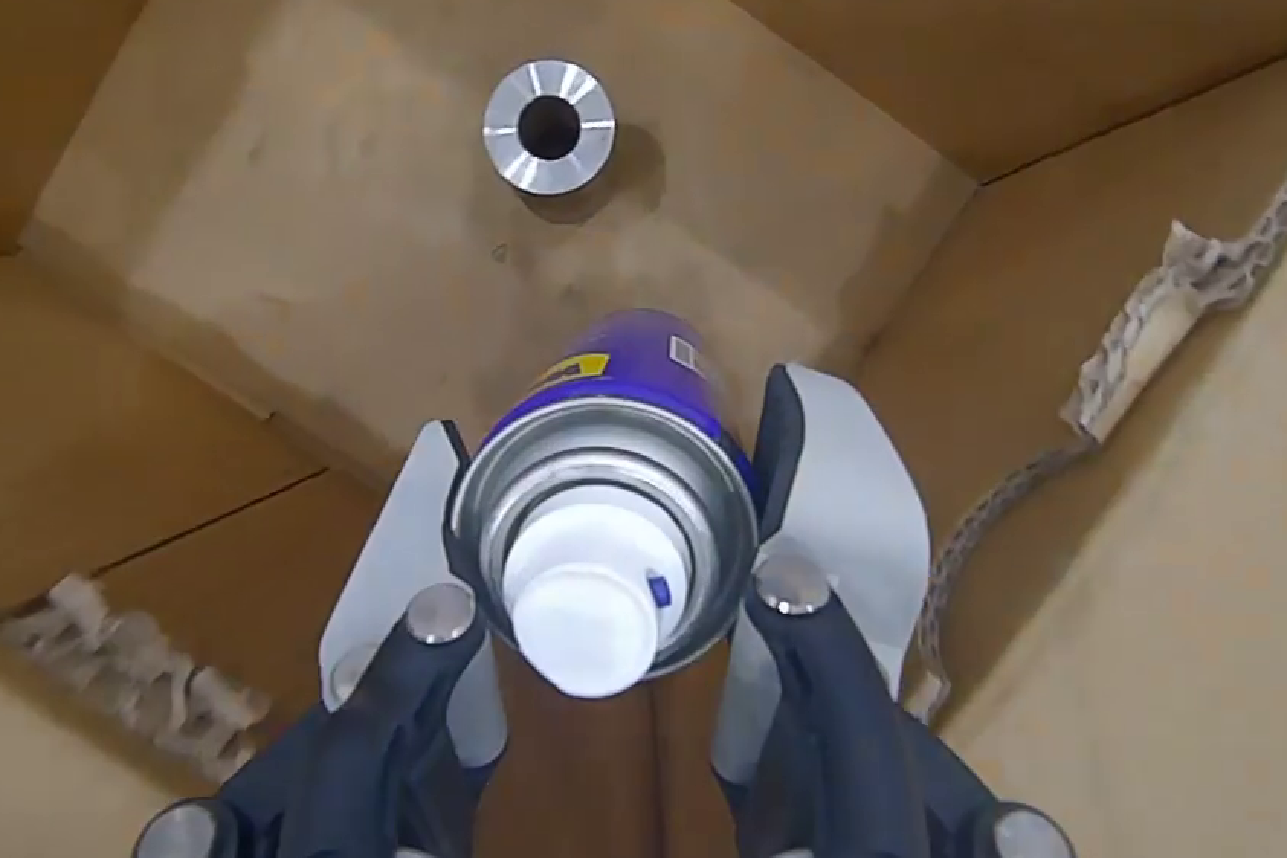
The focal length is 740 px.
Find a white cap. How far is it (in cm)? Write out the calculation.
Location: (594, 570)
Edges: (514, 539), (668, 633)
Size in pixels = sqrt((668 - 514)**2 + (633 - 539)**2) = 180 px
Physical size ~ 2.1 cm
Depth = focal length * physical size / size in pixels = 740 * 2.1 / 180 = 8.6 cm
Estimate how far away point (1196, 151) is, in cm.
15.1
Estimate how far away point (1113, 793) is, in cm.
12.6
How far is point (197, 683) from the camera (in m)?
0.143
